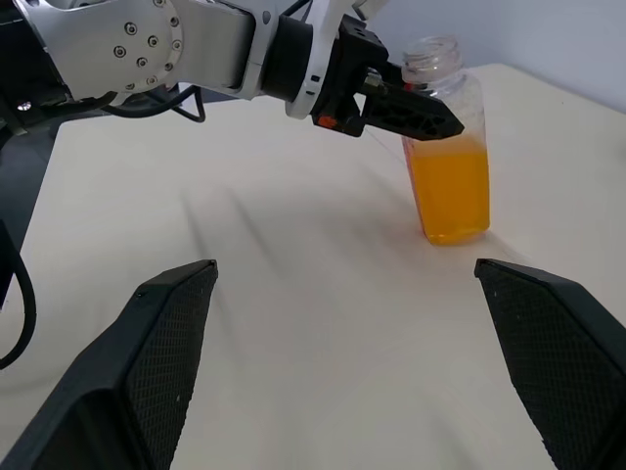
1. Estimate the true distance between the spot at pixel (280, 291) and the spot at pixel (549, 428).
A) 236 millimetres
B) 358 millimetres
A
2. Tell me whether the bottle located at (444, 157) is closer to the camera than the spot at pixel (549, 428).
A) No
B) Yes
A
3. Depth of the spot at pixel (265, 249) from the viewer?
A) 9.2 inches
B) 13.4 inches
B
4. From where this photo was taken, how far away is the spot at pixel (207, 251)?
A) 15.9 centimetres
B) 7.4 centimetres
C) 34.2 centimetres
C
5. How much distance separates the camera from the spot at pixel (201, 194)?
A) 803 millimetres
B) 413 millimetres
B
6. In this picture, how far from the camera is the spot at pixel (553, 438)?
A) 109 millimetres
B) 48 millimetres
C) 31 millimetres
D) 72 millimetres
D
